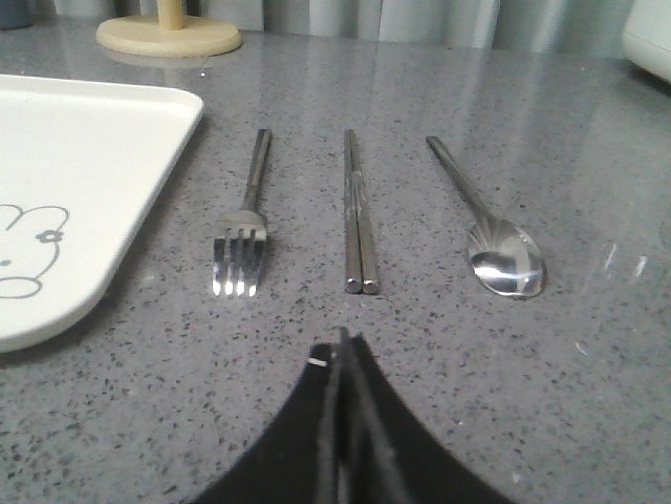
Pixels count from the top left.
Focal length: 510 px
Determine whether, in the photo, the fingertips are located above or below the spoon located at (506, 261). below
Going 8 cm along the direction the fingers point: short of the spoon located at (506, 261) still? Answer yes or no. yes
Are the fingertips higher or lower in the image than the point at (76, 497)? higher
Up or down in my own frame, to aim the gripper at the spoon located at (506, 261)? down
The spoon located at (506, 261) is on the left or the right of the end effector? right
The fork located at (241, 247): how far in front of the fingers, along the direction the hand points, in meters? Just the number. 0.113
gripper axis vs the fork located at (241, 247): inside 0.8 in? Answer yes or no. no
